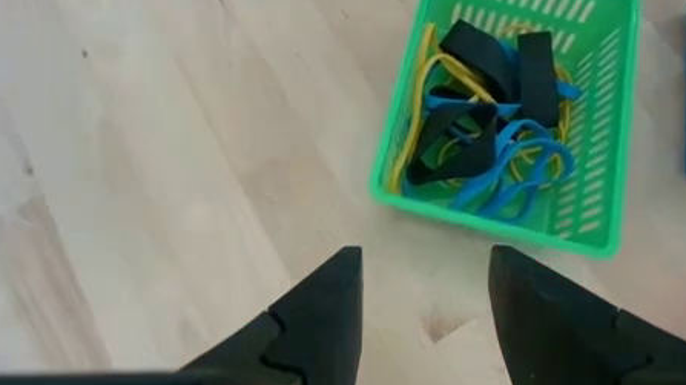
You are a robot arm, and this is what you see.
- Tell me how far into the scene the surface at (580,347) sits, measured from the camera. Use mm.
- 66 millimeters.
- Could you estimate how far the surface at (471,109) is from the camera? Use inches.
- 10 inches.
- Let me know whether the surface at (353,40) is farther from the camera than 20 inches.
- No.
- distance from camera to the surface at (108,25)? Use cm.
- 31 centimeters.
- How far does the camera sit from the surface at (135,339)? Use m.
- 0.25 meters.
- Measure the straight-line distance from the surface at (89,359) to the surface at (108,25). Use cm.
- 19 centimeters.
